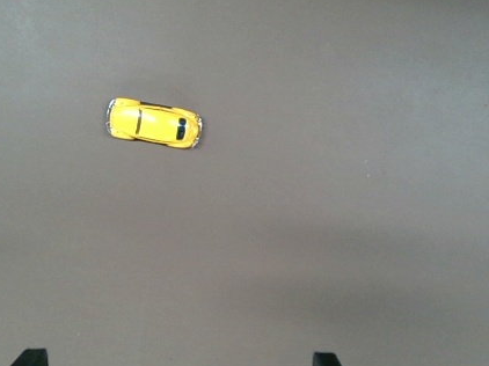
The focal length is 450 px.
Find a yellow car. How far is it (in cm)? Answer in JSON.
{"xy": [132, 118], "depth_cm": 51.6}
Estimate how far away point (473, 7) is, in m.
0.54
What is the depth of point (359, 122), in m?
0.56
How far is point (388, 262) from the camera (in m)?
0.59
